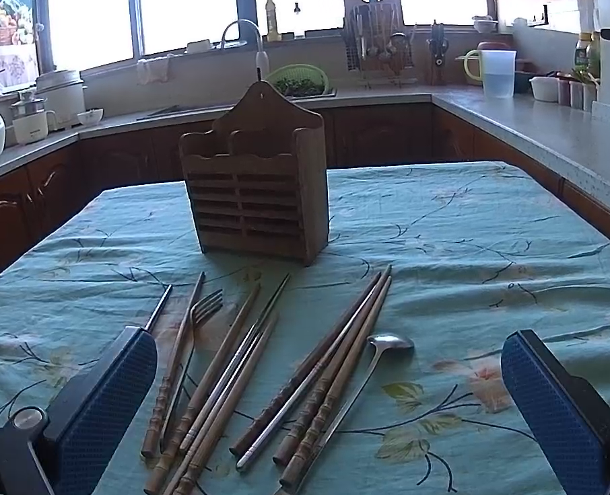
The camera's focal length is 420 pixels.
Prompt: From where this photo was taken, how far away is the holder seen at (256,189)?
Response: 395 mm

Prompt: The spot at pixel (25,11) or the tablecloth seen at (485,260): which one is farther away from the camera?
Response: the spot at pixel (25,11)

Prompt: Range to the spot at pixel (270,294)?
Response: 365 mm

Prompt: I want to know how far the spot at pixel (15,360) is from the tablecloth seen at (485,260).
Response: 436 mm

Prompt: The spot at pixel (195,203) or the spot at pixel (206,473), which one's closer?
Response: the spot at pixel (206,473)

